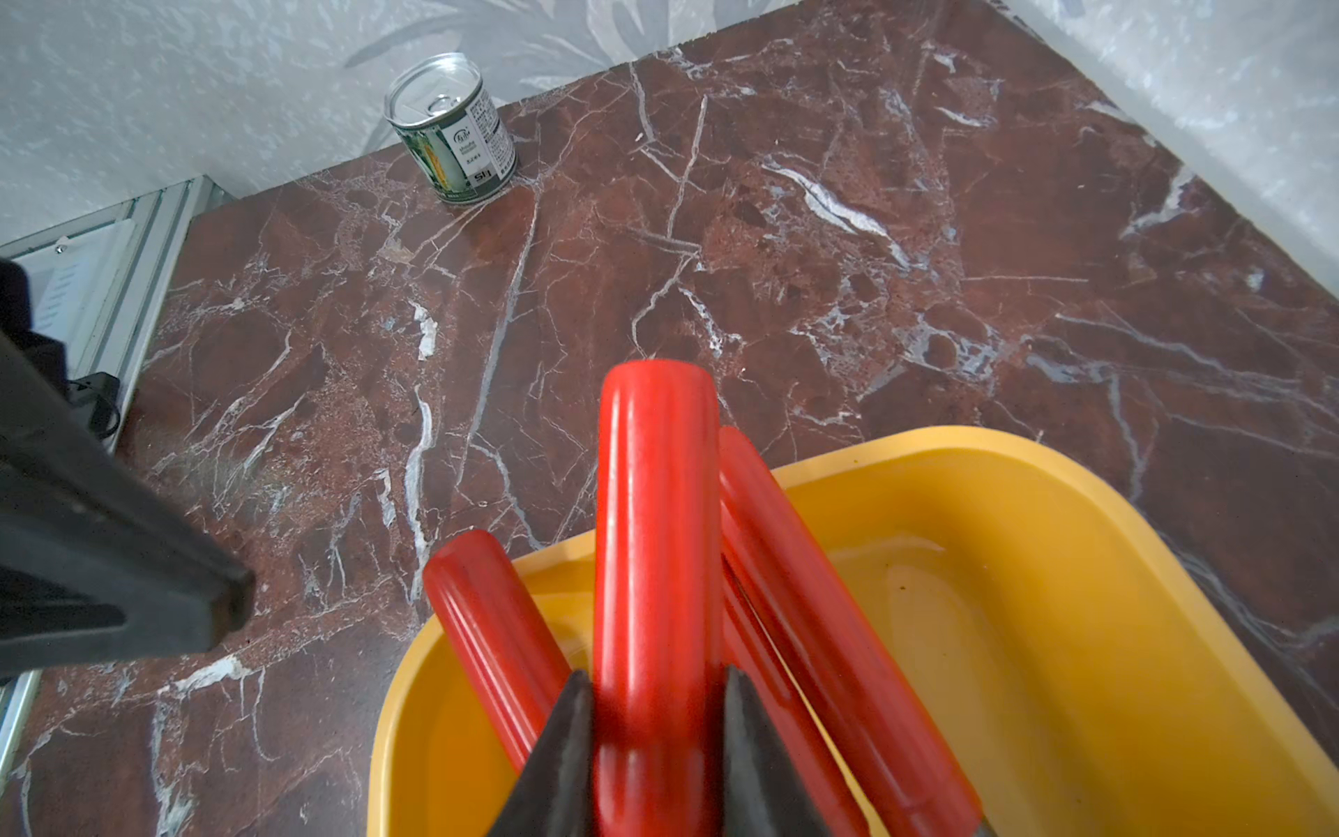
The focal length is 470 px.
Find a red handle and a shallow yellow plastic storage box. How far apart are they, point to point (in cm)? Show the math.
Red handle: pixel (657, 518), depth ≈ 8.7 cm
Shallow yellow plastic storage box: pixel (1113, 719), depth ≈ 14.8 cm
Difference in the image plane ≈ 16.1 cm
Depth difference = 14.8 - 8.7 = 6.1 cm
Straight-line distance = √(difference in the image plane² + depth difference²) = √(16.1² + 6.1²) = 17.2 cm
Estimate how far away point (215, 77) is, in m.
0.40
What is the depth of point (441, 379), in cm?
30.2
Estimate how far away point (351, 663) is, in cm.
23.7
